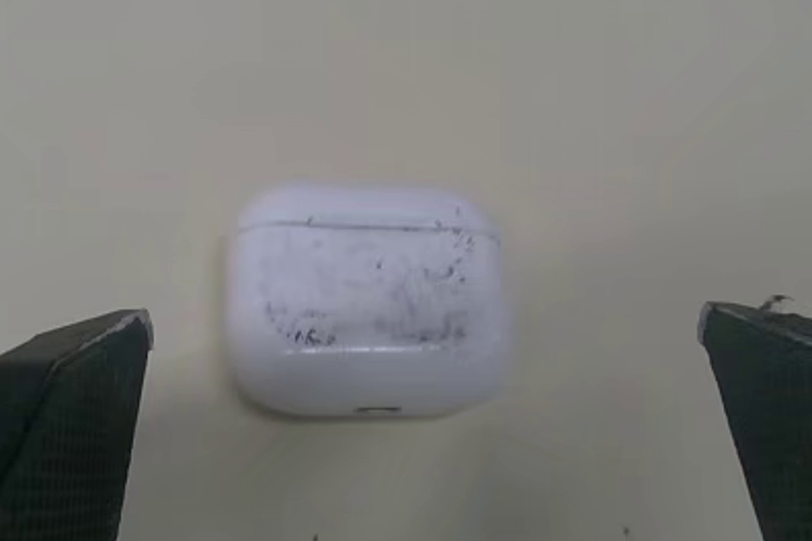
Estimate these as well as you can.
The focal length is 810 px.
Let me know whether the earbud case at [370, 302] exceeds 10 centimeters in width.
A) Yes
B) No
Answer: B
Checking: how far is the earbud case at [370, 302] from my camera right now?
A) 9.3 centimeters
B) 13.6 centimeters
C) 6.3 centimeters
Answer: B
